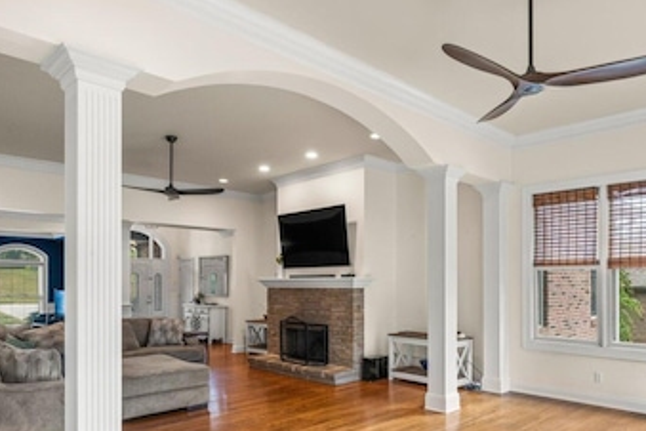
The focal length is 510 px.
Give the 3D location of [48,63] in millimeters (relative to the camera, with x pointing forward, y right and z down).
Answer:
(2875, -1440, -776)

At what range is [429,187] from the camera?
540cm

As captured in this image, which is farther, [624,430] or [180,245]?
[180,245]

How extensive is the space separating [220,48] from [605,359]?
4.79m

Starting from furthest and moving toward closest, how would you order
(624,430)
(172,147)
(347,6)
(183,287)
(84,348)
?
(183,287) → (172,147) → (624,430) → (347,6) → (84,348)

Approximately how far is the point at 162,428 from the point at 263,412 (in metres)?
1.02

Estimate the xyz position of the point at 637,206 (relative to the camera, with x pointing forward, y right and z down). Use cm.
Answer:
(518, 324, -7)

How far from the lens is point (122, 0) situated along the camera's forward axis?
2960 mm

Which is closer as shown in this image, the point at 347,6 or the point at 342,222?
the point at 347,6

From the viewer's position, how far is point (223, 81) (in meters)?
3.51

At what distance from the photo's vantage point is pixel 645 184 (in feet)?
16.8

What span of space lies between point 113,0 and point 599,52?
132 inches

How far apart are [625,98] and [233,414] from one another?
4.88 metres

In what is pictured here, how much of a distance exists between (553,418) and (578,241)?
197 centimetres

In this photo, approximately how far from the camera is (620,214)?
529 cm

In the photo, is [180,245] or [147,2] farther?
[180,245]

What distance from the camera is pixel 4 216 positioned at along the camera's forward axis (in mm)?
8327

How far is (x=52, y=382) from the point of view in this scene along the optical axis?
3945mm

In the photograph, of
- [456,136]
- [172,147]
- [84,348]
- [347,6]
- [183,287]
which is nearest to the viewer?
[84,348]

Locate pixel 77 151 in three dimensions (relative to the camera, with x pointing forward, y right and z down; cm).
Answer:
(274, -126, -31)

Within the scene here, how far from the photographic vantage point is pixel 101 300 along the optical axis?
106 inches

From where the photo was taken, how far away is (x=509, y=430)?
4341 millimetres

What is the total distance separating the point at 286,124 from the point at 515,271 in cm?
315
